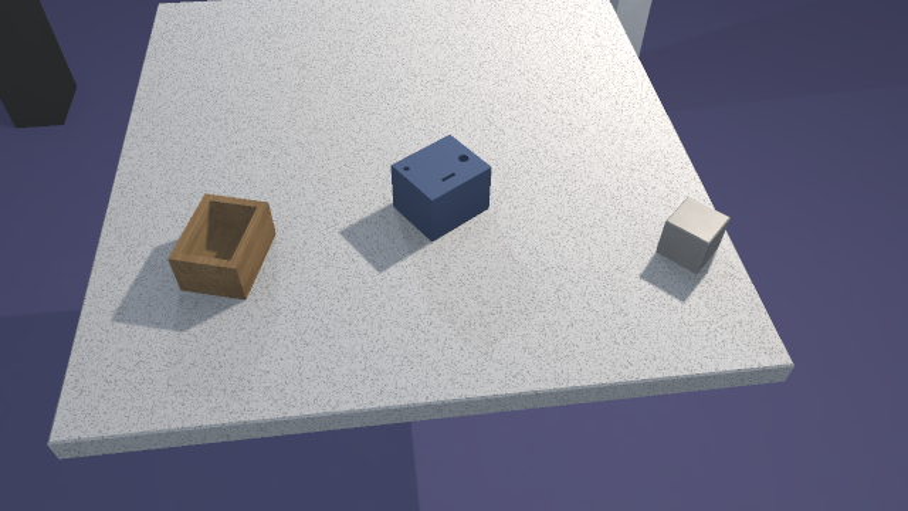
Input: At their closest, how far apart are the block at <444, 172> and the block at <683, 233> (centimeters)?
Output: 18.2
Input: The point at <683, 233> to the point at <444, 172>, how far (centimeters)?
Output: 24.5
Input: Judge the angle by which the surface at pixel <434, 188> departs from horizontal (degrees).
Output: 1
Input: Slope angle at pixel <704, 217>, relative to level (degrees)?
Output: 0
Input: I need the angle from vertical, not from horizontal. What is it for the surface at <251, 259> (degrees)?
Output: 0
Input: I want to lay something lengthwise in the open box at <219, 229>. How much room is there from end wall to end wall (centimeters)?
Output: 7.2
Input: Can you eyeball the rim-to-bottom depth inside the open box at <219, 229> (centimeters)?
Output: 3.8
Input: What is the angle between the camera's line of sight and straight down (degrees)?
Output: 41
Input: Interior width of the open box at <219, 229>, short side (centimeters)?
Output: 5.0
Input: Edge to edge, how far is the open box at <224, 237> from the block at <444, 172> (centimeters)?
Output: 12.8
